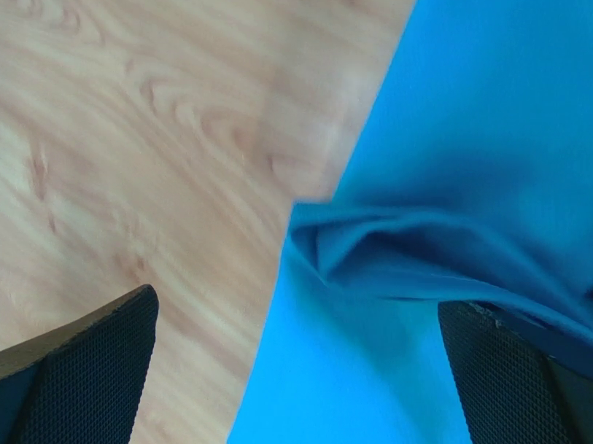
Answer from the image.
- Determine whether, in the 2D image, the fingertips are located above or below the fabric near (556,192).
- In the 2D image, the fingertips are below the fabric near (556,192).
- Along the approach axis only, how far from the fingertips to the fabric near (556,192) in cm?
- The forward distance from the fingertips along the gripper's pointing direction to the fabric near (556,192) is 0.8 cm.
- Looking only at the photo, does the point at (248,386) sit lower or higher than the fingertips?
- The point at (248,386) is lower in the photo.
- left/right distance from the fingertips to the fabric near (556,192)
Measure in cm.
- The left-right offset of the fabric near (556,192) with respect to the end effector is 7.0 cm right.
